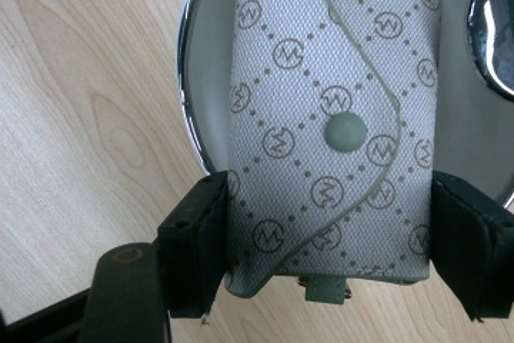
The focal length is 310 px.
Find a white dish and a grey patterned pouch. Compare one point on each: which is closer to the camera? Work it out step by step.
White dish: pixel (457, 135), depth ~ 12.7 cm
Grey patterned pouch: pixel (329, 143), depth ~ 7.8 cm
Compare the depths: 7.8 < 12.7
Closer to the camera: grey patterned pouch
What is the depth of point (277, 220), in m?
0.080
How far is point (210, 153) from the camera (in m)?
0.114
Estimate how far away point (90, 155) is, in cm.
16.8
